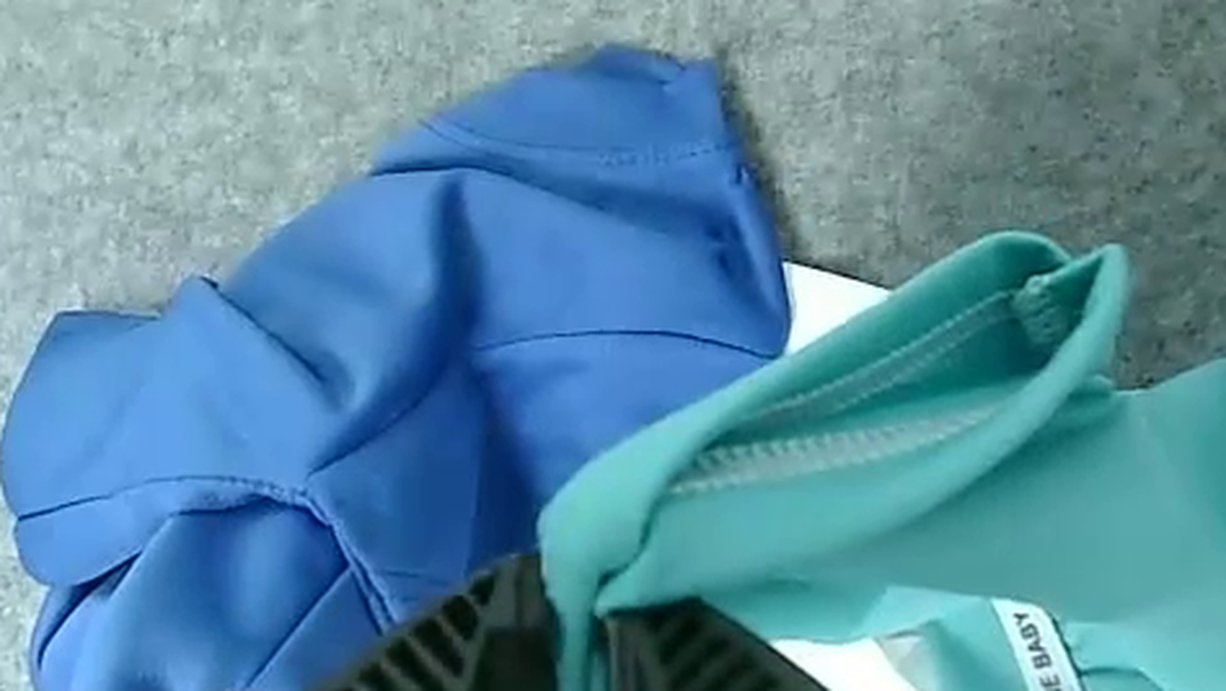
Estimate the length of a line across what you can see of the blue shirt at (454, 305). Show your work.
Physical span ≈ 20.4 cm
Endpoints: (34, 636), (720, 98)
Apparent span = sqrt((720 - 34)^2 + (636 - 98)^2) = 872 px
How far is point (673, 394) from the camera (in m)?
0.27
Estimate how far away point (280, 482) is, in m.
0.23
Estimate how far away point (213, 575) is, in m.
0.22
